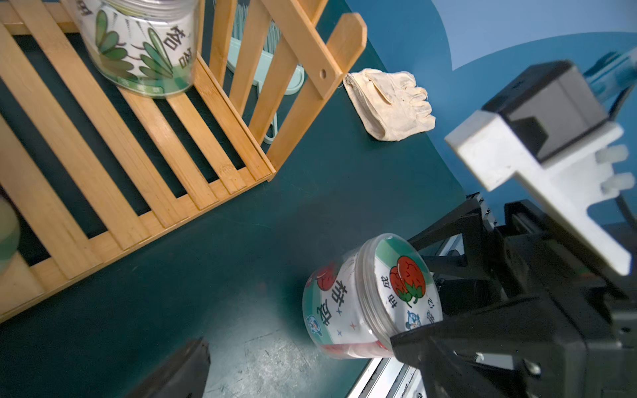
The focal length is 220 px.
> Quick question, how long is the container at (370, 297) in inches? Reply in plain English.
Maybe 4.3 in.
